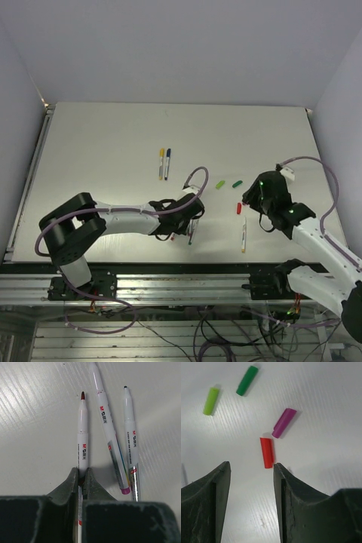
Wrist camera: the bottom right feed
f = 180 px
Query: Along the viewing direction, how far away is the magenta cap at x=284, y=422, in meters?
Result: 0.218 m
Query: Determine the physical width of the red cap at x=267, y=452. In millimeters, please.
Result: 15 mm
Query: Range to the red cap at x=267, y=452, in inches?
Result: 9.1 in
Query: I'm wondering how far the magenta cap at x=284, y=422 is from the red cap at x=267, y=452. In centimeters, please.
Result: 4.5 cm
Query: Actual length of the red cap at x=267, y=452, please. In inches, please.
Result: 1.6 in
